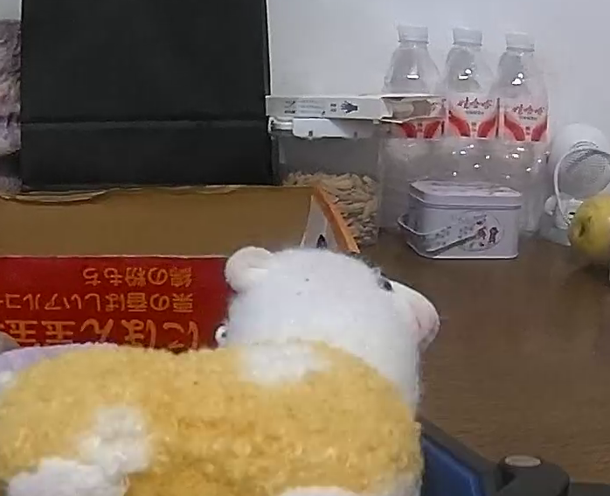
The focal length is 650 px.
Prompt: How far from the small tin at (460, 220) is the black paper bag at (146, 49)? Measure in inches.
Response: 13.4 inches.

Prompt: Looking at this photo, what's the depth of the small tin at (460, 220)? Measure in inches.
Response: 23.7 inches.

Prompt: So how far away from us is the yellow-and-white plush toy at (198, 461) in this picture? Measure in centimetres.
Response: 8.8 centimetres.

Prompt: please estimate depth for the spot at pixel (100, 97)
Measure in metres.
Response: 0.604 metres.

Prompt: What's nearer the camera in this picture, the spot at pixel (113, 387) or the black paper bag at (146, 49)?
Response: The spot at pixel (113, 387).

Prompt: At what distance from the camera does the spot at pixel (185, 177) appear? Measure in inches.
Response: 24.3 inches.

